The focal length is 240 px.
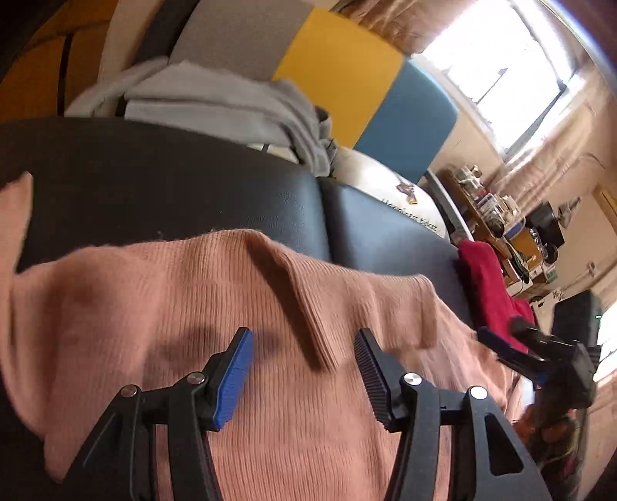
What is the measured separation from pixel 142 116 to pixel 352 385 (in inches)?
24.16

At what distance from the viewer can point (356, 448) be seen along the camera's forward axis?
5.40 inches

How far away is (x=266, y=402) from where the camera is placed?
0.134 metres

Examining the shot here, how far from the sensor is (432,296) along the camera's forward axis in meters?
0.238

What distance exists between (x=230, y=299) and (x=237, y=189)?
0.483 ft

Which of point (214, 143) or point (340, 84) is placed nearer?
point (214, 143)

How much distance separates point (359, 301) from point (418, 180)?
97.4 cm

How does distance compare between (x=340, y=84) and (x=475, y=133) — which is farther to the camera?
(x=475, y=133)

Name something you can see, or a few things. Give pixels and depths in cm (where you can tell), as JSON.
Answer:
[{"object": "cluttered shelf", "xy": [498, 216], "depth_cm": 93.8}, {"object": "black padded bench", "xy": [154, 182], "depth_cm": 20.5}, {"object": "grey garment", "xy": [230, 104], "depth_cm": 45.2}, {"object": "bright window", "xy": [498, 65]}, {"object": "pink ribbed sweater", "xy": [238, 307], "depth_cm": 16.0}]

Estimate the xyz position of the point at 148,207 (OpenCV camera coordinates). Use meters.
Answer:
(-0.149, -0.056, 0.187)

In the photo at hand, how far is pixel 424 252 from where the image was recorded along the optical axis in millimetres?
391

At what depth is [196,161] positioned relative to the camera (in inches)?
9.82

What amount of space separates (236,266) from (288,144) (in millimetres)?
493

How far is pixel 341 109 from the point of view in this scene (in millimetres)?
690

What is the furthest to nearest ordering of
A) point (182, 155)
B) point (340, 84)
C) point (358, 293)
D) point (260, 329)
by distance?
point (340, 84) > point (182, 155) > point (358, 293) > point (260, 329)

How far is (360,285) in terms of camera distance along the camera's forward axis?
208mm

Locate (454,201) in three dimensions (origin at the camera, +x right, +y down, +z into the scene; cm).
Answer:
(90.5, -38.4, 116.6)

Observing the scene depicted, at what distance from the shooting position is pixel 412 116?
2.366 ft
